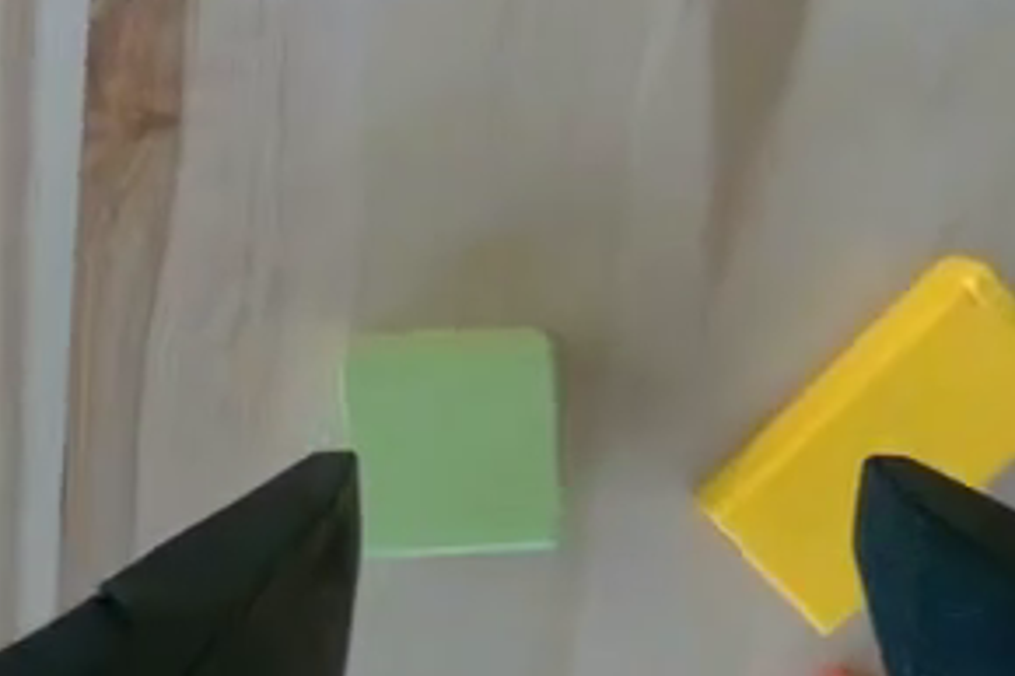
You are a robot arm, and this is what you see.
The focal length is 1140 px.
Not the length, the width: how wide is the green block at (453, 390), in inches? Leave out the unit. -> 1.2
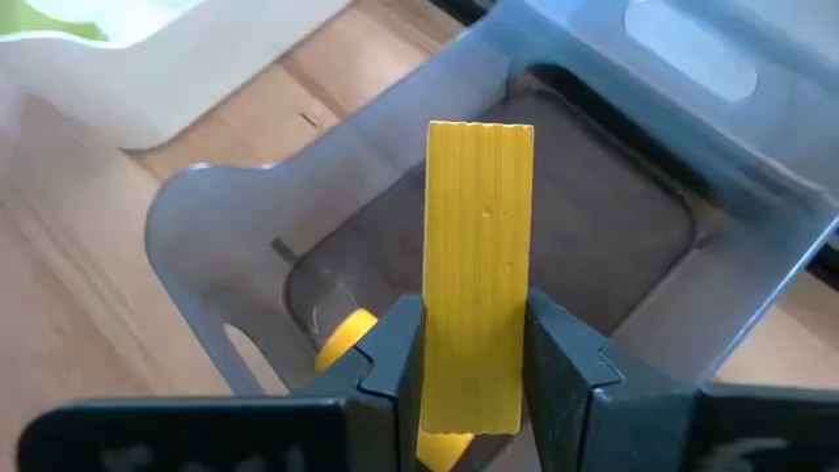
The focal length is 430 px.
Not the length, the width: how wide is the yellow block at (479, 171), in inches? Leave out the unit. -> 0.9
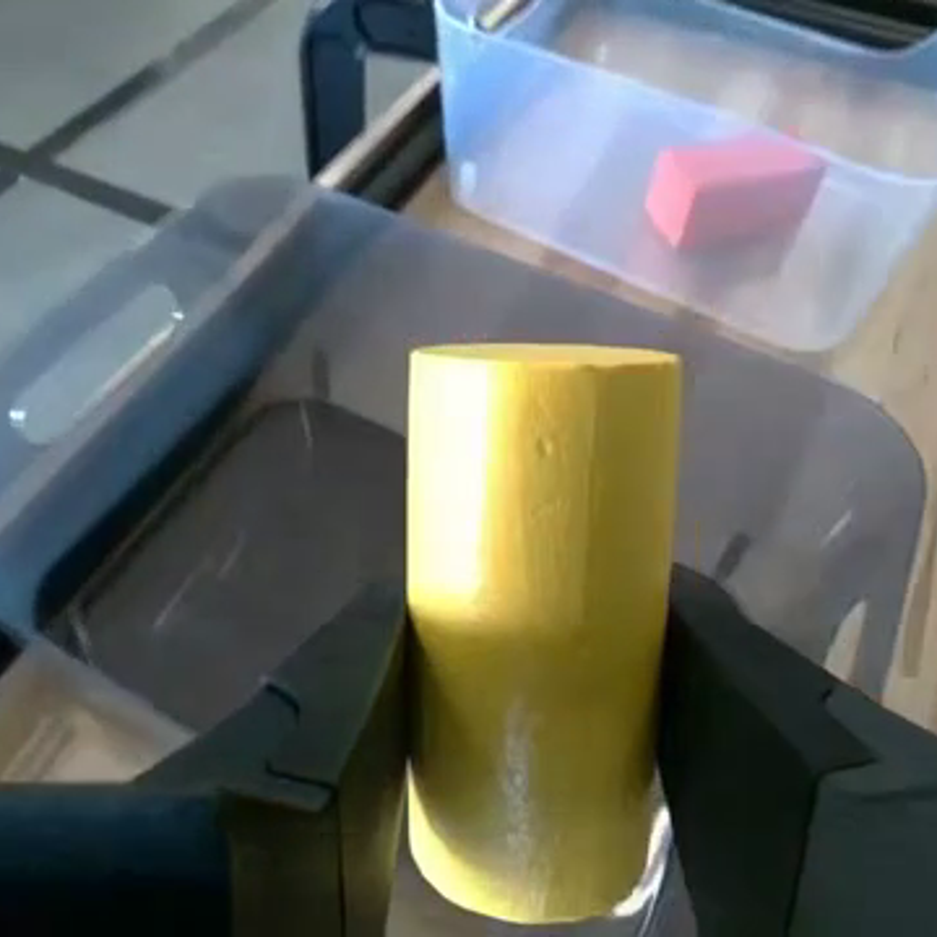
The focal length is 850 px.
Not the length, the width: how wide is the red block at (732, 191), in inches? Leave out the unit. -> 1.3
